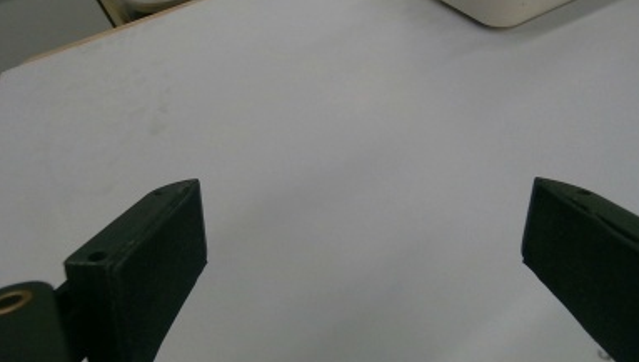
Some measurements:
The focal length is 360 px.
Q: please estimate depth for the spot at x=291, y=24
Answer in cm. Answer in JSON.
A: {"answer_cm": 32.6}
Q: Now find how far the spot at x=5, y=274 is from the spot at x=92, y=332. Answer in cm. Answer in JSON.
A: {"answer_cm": 19.0}
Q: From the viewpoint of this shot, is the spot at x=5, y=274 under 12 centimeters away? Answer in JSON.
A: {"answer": false}
